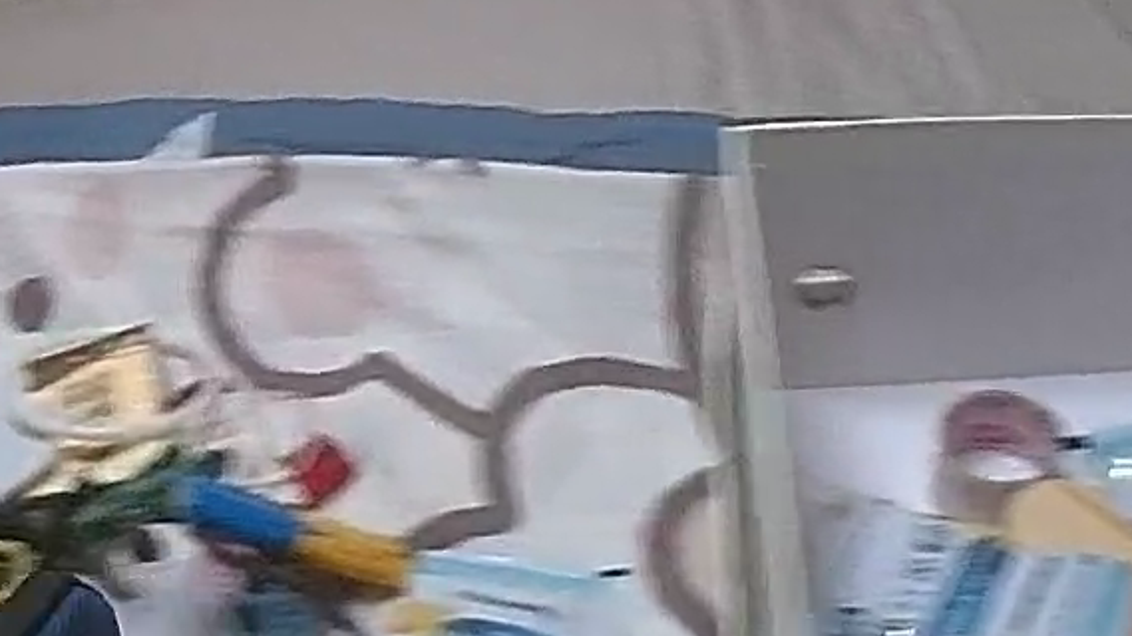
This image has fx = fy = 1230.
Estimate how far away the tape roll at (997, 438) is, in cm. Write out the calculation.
Physical size: about 3.9 cm
Edges: (937, 452), (1056, 466)
Apparent size = sqrt((1056 - 937)^2 + (466 - 452)^2) = 120 px
Distance from the camera = focal length * physical size / apparent size = 1230 * 3.9 / 120 = 40.0 cm
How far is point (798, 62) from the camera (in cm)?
64.2
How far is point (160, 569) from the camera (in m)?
0.320
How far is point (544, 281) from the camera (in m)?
0.457
